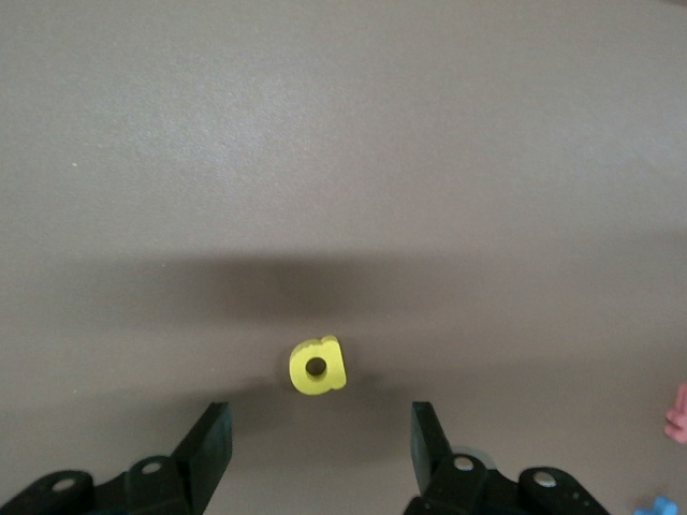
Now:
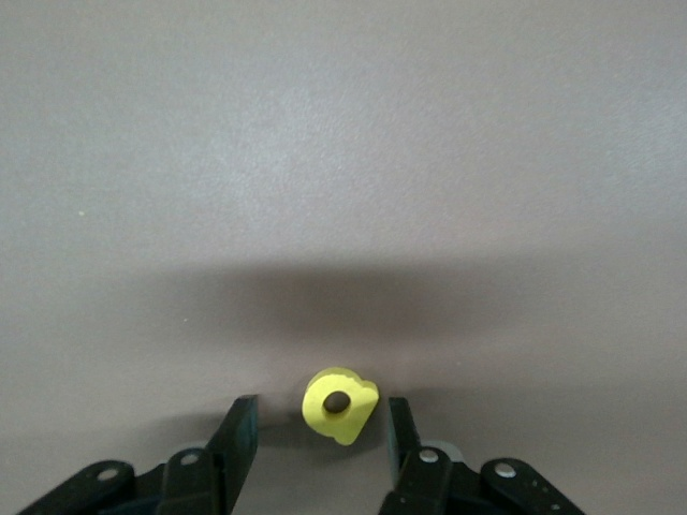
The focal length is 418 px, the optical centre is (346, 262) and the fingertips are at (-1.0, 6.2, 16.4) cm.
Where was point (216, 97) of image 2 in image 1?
[204, 78]
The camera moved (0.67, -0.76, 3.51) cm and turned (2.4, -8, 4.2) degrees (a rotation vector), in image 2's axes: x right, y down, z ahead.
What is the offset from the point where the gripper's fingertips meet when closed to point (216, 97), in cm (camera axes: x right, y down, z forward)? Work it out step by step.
Same point in image 1: (204, 78)
Lens distortion: small
With the camera's turn undone = (204, 78) rotated by (-2.4, 8, -4.2) degrees = (257, 113)
Shift in x = 257 - 216 = 41 px
Pixels from centre = 257 - 346 = -89 px
Depth = (focal length · move right - pixels from centre · move ahead) / shift = (418 · 0.67 - (-89) · 3.51) / 41 = (280.06 - (-312.39)) / 41 = 592.45 / 41 = 14.5 cm
Right of the camera = (x - centre x) · depth / focal length = (216 - 346) · 14.5 / 418 = -4.5 cm
Down from the camera = (y - centre y) · depth / focal length = (97 - 262) · 14.5 / 418 = -5.7 cm
Offset = (right, down, depth) - fingertips = (-4.5, -5.7, 14.5) - (-1.0, 6.2, 16.4) = (-3.5, -11.9, -1.9) cm
Between the fingers? no
